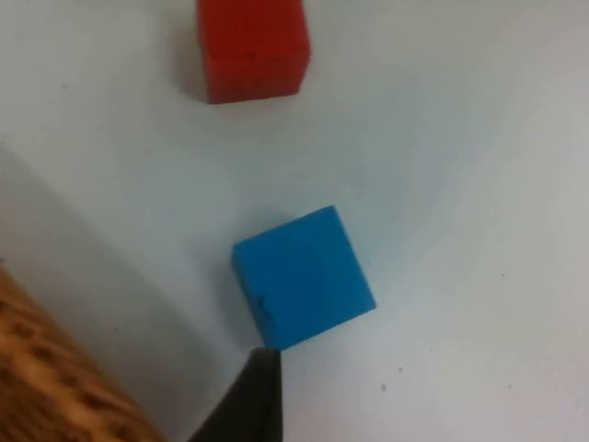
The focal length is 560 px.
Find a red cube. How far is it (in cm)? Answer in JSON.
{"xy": [253, 47], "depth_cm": 25.4}
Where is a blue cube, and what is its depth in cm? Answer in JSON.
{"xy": [303, 277], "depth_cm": 24.2}
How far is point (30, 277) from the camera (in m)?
0.272
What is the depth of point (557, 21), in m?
0.334
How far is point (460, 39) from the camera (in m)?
0.324
